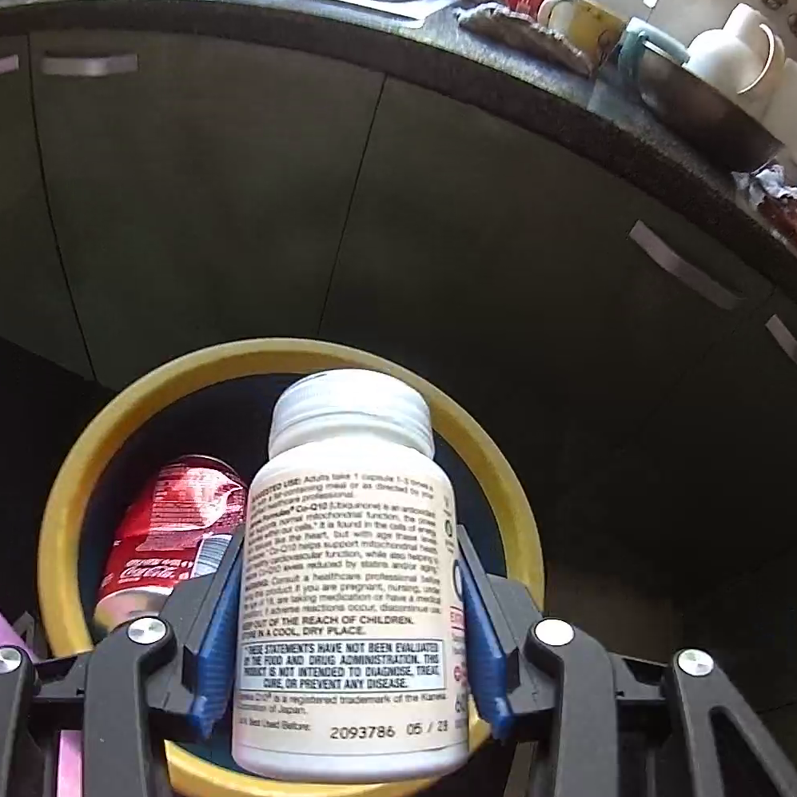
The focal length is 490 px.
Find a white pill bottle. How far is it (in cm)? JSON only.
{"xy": [349, 591], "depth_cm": 7.7}
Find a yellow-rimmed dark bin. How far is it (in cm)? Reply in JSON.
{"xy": [65, 503], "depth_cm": 18.2}
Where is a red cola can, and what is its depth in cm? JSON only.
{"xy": [169, 535], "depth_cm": 19.9}
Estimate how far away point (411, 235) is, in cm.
42.6
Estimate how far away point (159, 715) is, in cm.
6.1
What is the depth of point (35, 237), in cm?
56.9
